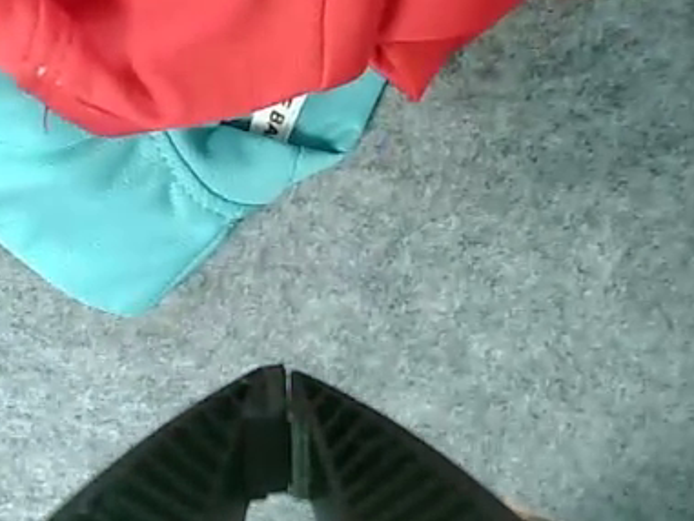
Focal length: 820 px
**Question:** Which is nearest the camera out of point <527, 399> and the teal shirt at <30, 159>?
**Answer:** teal shirt at <30, 159>

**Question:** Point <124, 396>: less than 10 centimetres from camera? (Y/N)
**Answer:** N.

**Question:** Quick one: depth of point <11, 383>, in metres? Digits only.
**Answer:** 0.23

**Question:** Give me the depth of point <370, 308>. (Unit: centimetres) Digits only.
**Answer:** 22

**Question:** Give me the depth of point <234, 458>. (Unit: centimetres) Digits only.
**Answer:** 11

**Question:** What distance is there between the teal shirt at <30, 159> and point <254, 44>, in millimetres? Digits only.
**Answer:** 68

